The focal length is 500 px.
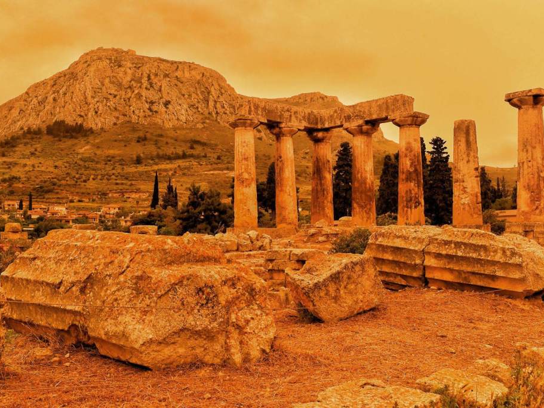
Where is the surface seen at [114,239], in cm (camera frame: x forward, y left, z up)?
(578, 180, -40)

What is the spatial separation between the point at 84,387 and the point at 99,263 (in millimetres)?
1509

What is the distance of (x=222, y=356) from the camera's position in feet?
16.8

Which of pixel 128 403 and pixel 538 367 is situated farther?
pixel 538 367

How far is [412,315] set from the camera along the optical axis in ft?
25.4

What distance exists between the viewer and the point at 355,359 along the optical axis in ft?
18.0

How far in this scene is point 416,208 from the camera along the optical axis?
2054cm

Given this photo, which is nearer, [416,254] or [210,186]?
[416,254]

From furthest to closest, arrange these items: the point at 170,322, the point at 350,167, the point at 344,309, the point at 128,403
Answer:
the point at 350,167, the point at 344,309, the point at 170,322, the point at 128,403

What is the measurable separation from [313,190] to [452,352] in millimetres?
18217

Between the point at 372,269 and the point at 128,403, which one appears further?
the point at 372,269

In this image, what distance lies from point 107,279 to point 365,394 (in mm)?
2809

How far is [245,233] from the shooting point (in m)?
18.0

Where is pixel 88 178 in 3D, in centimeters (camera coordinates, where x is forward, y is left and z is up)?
(7495, 2736, 373)

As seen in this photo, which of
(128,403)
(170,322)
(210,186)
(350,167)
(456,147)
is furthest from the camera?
(210,186)

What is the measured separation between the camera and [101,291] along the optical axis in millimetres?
5173

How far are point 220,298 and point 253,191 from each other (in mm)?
15372

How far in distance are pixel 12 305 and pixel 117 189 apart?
212 feet

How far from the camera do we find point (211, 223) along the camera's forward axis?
32.0m

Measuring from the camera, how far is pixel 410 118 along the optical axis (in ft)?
65.9

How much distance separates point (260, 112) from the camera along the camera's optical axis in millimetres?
20969

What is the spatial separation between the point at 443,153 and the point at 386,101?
1826cm

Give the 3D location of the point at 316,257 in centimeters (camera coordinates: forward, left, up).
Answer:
(1146, -101, -121)
